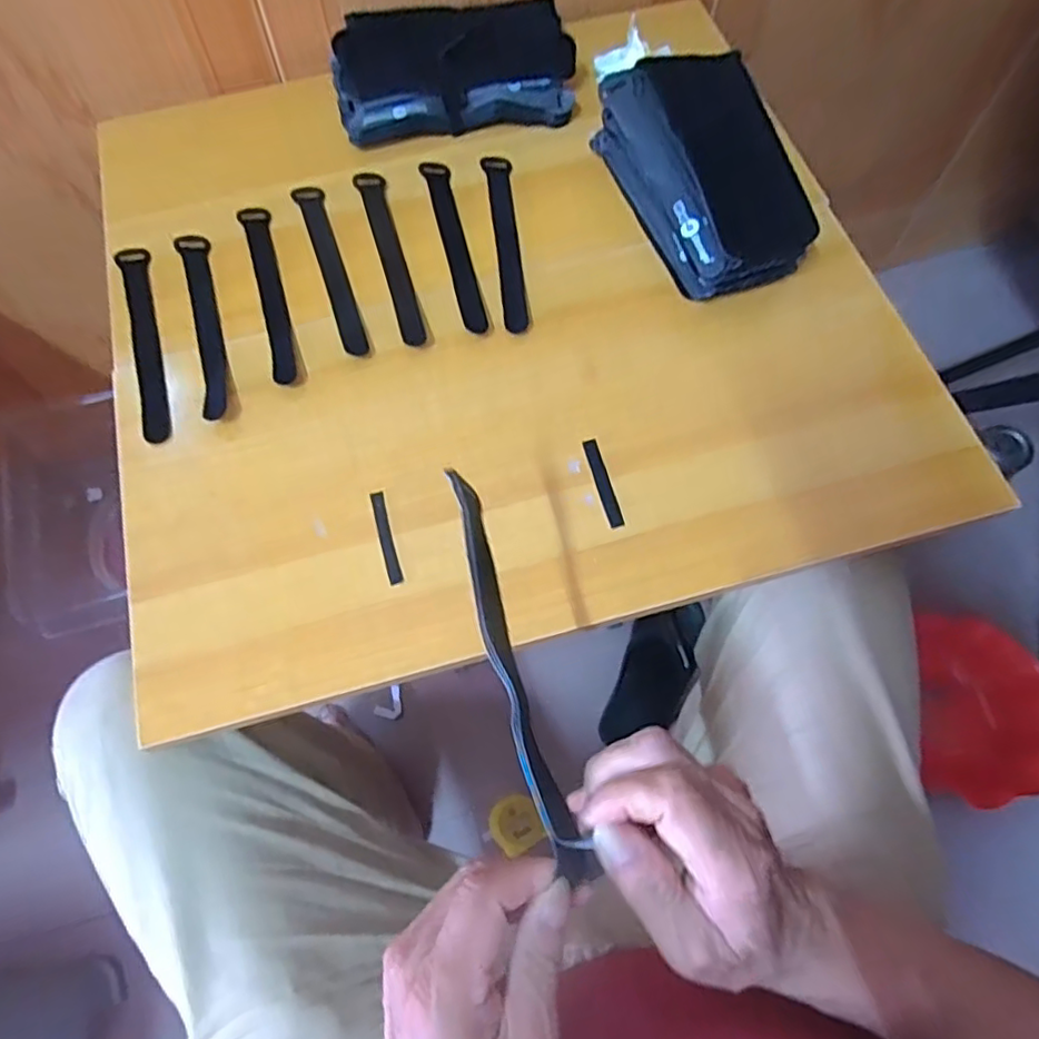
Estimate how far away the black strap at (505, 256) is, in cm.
54.3
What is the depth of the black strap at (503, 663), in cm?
29.9
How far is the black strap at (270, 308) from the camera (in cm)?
53.2
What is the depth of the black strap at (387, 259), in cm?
54.0
